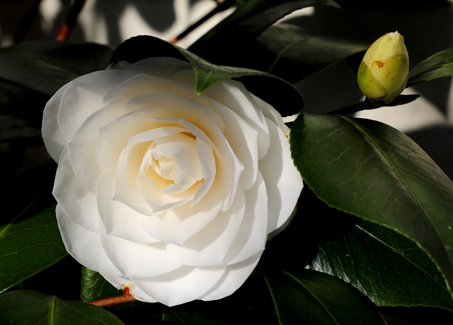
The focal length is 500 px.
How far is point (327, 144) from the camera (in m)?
0.167
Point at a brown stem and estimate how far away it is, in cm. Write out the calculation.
Location: (113, 301)
Opposite edges: (89, 303), (135, 297)
Apparent size = √((135 − 89)² + (303 − 297)²) = 46 px
True size ≈ 1.9 cm
Distance = focal length × true size / apparent size = 500 × 1.9 / 46 = 20.7 cm
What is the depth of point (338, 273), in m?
0.214
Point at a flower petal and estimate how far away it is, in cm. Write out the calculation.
Location: (280, 179)
Opposite edges: (275, 124), (281, 225)
Apparent size = √((281 − 275)² + (225 − 124)²) = 101 px
True size ≈ 3.3 cm
Distance = focal length × true size / apparent size = 500 × 3.3 / 101 = 16.3 cm
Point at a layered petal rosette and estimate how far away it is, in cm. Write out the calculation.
Location: (167, 179)
Opposite edges: (51, 99), (263, 245)
Apparent size = √((263 − 51)² + (245 − 99)²) = 257 px
True size ≈ 8.5 cm
Distance = focal length × true size / apparent size = 500 × 8.5 / 257 = 16.5 cm
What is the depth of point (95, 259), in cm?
17.4
